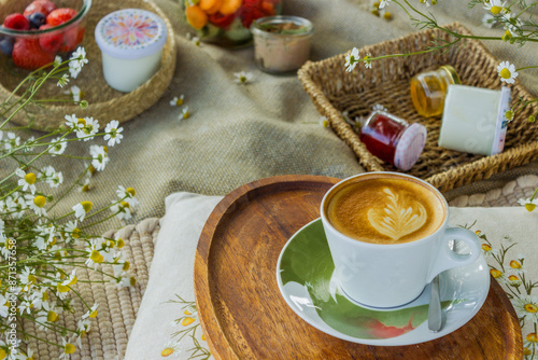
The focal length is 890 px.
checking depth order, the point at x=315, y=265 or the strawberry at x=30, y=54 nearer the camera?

The point at x=315, y=265 is closer to the camera.

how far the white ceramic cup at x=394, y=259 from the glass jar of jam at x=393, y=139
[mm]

The distance is about 271 millimeters.

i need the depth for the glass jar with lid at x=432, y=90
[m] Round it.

Roughly 0.86 meters.

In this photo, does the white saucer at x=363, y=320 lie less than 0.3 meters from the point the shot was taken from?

No.

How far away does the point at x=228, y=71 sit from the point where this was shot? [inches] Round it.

About 39 inches from the camera.

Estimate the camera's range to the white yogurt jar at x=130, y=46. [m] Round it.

Approximately 0.89 meters.

